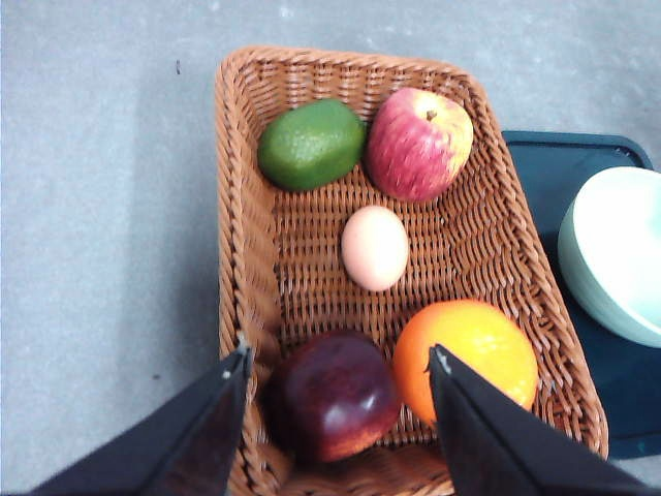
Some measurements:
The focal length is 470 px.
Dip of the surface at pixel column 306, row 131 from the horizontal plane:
16 deg
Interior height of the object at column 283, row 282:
2.1 inches
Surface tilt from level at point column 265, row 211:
64 deg
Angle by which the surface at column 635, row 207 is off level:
63 deg
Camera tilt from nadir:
30 deg
